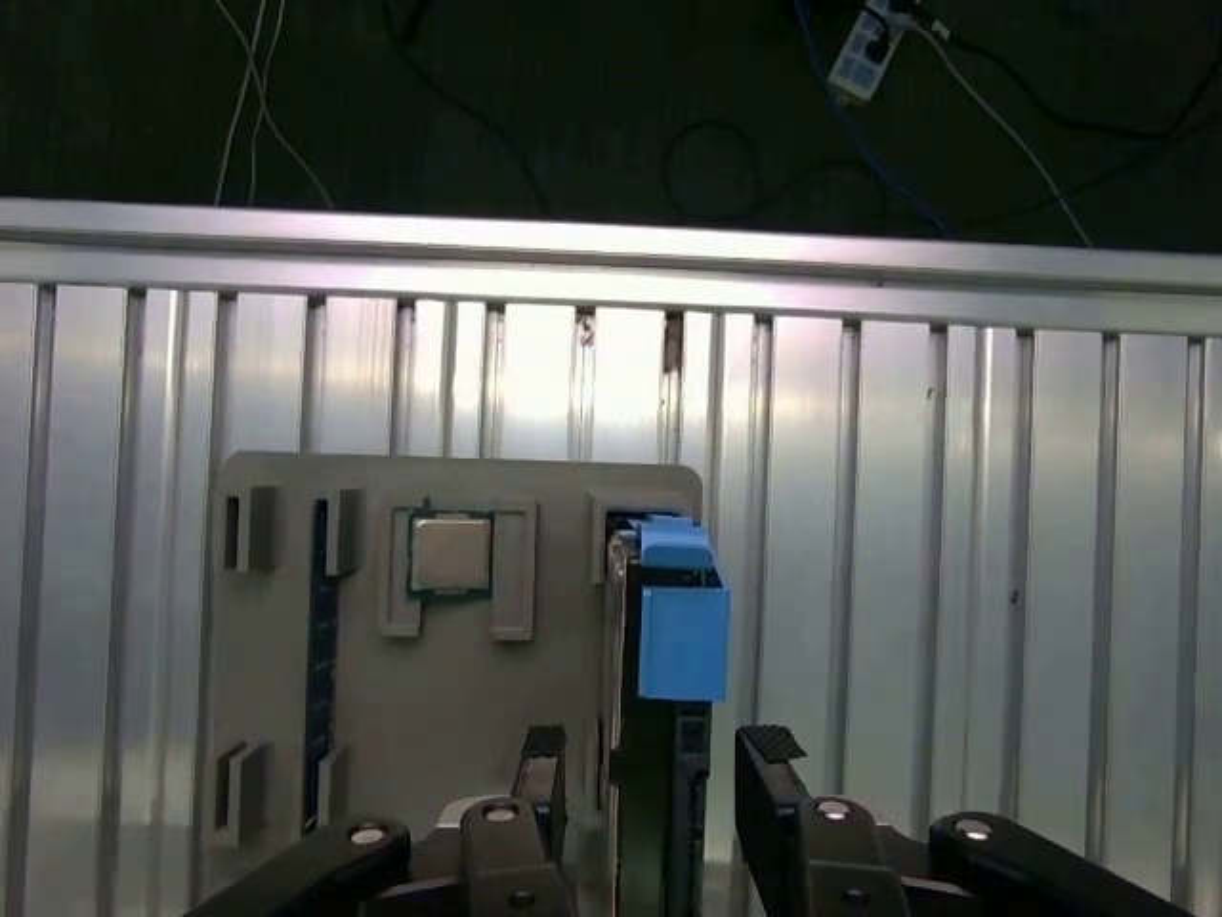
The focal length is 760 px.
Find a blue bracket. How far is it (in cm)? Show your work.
Position in the image: (684, 619)
Edges: (681, 516), (685, 699)
Size in the image = √((685 − 681)² + (699 − 516)²) = 183 px
Real size ≈ 4.3 cm
Depth = focal length × real size ÷ size in the image = 760 × 4.3 ÷ 183 = 17.9 cm
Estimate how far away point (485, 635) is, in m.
0.325
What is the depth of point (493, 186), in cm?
117.7
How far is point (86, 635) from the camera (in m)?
0.332
